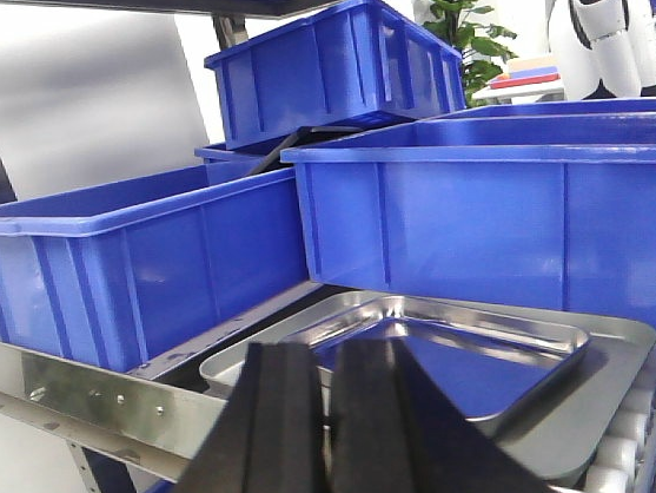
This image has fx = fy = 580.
depth separation the spot at pixel (263, 374) to the spot at pixel (610, 111): 74.8 centimeters
the spot at pixel (570, 361) vs the spot at pixel (205, 300) nearer camera: the spot at pixel (570, 361)
sensor-to-spot at pixel (412, 488) distance: 7.4 centimeters
